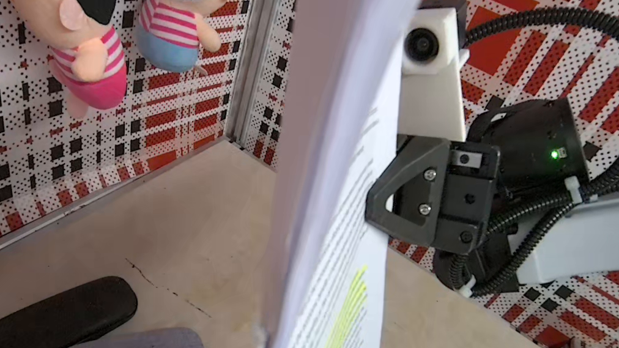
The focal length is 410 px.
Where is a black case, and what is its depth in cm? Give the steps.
Location: (69, 318)
Opposite edges: (48, 297), (69, 346)
Span in the image = √((69 - 48)² + (346 - 297)²) = 53 px
Physical span ≈ 5.9 cm
Distance from the camera = focal length × physical span / span in the image = 410 × 5.9 / 53 = 45.6 cm
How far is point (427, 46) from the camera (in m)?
0.251
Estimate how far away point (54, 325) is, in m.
0.449
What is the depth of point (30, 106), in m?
0.522
